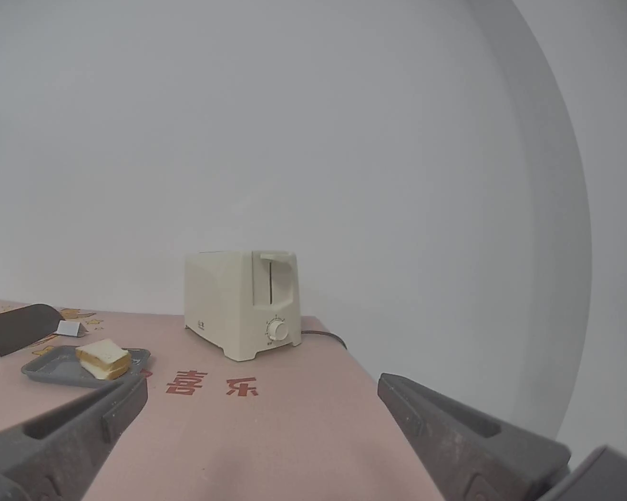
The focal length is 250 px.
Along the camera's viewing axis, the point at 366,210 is 673 mm out.
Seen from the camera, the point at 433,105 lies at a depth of 752 mm.
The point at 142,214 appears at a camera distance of 502 mm.
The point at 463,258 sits 766 mm from the camera.
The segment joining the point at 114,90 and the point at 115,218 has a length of 368 mm.
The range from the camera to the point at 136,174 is 494 mm.
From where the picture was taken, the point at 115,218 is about 480 mm away.
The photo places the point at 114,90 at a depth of 461 mm.
